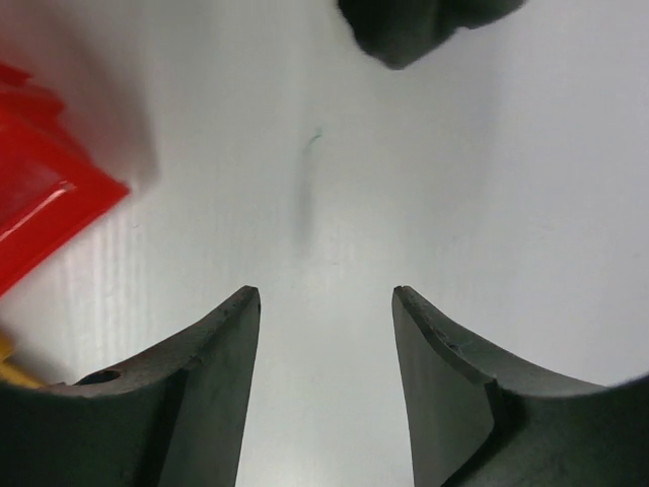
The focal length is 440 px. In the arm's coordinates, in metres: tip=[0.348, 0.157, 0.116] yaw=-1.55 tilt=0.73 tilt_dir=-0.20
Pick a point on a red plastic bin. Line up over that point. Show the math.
Red plastic bin: pixel (4, 187)
Spot straight below the gripper: (290, 242)
Gap right in the picture: about -0.144 m
Gap up in the picture: about 0.032 m
Picture right, in the arm's axes = (cos(yaw), sin(yaw)) = (cos(-1.55), sin(-1.55)) = (0.021, -1.000)
Picture up, in the arm's axes = (-sin(yaw), cos(yaw)) = (1.000, 0.021)
Move = gap right * picture right + gap up * picture up = -0.144 * (0.021, -1.000) + 0.032 * (1.000, 0.021) = (0.029, 0.145) m
New position = tip + move = (0.348, 0.157) + (0.029, 0.145) = (0.377, 0.302) m
Distance to move = sqrt(0.029^2 + 0.145^2) = 0.148 m
Lined up to begin with (within 0.02 m)? 0.148 >= 0.02, so no
